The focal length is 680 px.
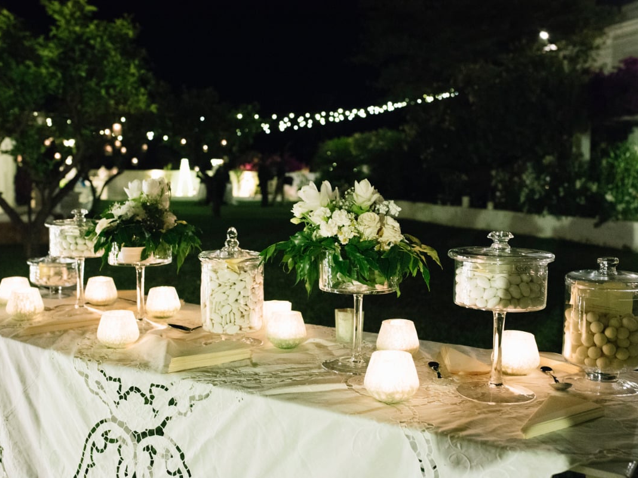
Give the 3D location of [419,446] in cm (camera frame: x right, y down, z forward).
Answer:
(24, 49, 162)

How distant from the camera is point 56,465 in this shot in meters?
2.33

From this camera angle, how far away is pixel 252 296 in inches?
93.0

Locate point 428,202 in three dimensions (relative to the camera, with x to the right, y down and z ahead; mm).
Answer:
(2834, -963, 17731)

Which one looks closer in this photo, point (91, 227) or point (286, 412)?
point (286, 412)

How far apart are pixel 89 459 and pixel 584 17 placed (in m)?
15.9

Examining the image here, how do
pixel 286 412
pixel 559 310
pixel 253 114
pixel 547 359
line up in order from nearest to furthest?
1. pixel 286 412
2. pixel 547 359
3. pixel 559 310
4. pixel 253 114

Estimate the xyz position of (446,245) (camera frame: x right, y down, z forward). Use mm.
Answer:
(2223, 114, 11889)

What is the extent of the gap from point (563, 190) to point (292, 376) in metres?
11.6

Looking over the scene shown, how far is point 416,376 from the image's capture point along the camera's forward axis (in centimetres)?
183

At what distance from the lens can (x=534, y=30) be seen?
17382mm

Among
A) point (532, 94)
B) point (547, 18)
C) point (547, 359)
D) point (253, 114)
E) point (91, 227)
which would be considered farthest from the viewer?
point (253, 114)

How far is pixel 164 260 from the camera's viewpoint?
2.78 m

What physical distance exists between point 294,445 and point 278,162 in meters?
24.6

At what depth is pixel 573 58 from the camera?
13839mm

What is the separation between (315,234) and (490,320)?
4.69 meters

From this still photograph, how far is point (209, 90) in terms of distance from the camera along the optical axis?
1956cm

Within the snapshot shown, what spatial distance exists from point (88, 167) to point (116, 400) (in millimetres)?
8706

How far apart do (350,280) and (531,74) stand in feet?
41.9

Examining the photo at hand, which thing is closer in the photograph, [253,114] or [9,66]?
[9,66]

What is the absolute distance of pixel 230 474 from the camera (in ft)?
6.33

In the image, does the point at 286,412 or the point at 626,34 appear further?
the point at 626,34

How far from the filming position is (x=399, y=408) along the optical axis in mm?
1786
